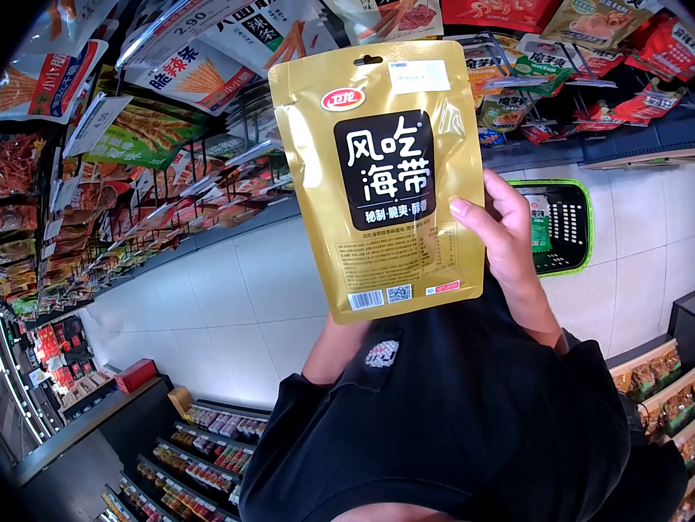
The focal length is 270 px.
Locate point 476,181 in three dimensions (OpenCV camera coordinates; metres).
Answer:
(0.114, -0.072, 0.211)

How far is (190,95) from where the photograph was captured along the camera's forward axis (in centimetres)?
31.8

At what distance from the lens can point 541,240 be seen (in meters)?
1.014

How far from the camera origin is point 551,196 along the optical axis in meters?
0.970

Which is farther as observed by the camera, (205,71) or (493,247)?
(205,71)

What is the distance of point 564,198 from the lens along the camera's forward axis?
88.2cm

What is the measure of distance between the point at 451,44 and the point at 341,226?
0.197 meters

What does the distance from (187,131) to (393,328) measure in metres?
0.483

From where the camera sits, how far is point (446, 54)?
0.170 meters

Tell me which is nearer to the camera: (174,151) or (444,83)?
(444,83)

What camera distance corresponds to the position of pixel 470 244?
24.6 cm

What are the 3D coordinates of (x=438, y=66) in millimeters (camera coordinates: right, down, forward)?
(74, -167, 175)

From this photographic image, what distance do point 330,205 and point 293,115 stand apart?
0.084m

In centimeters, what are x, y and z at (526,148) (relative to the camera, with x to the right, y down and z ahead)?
(84.4, -54.5, 99.2)

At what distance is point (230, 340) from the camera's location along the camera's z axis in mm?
1915

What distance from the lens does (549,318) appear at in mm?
266

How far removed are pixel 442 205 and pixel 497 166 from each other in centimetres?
113.6

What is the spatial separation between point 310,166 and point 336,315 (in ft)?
0.516

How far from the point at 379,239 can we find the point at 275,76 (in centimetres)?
17.0

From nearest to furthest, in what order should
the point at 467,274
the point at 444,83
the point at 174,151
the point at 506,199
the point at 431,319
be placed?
the point at 444,83
the point at 506,199
the point at 467,274
the point at 431,319
the point at 174,151

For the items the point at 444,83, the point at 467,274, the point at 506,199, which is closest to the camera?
the point at 444,83

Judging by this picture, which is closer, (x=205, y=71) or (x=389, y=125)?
(x=389, y=125)

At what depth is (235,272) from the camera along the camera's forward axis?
5.262ft
